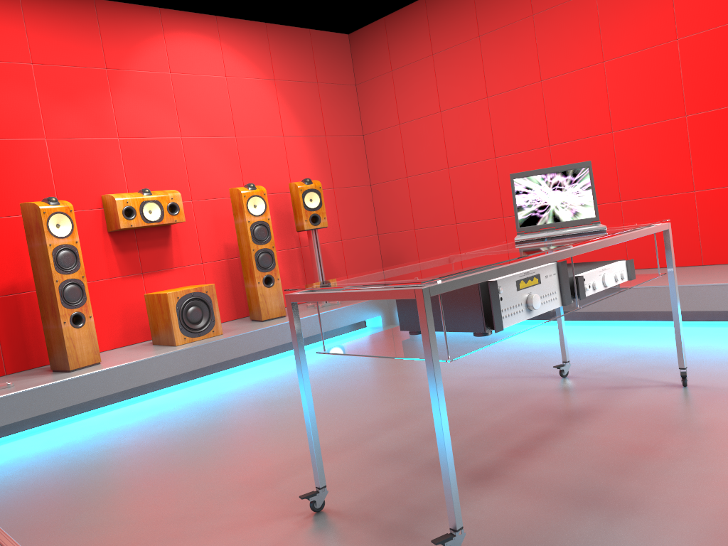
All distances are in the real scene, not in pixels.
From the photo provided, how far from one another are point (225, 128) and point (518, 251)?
3.77 meters

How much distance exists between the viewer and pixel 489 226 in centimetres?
540

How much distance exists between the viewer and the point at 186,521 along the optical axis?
201 centimetres

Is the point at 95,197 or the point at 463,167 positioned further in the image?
the point at 463,167

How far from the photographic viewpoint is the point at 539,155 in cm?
496

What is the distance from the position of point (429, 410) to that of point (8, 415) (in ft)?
7.29

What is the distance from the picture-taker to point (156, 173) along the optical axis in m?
4.77

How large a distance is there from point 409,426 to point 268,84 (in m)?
3.85

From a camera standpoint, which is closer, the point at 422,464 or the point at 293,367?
the point at 422,464

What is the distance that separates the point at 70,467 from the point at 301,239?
3250 millimetres

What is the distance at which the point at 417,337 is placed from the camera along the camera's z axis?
1.94 metres

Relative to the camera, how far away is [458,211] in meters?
5.61

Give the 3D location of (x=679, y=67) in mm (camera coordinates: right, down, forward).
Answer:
(2072, -1348, 4143)

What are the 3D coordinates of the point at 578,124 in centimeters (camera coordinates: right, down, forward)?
(160, -110, 469)

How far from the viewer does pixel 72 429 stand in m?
3.40

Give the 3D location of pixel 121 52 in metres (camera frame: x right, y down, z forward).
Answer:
(-1.79, -1.62, 4.64)

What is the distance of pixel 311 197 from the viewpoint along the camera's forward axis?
5117mm

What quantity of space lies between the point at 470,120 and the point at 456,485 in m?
4.29

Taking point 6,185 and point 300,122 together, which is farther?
point 300,122

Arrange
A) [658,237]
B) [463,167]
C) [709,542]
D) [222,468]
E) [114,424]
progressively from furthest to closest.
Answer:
[463,167], [658,237], [114,424], [222,468], [709,542]

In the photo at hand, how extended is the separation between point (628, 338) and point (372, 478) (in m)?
2.07

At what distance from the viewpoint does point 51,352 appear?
3.84m

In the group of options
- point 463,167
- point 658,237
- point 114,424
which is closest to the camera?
point 114,424
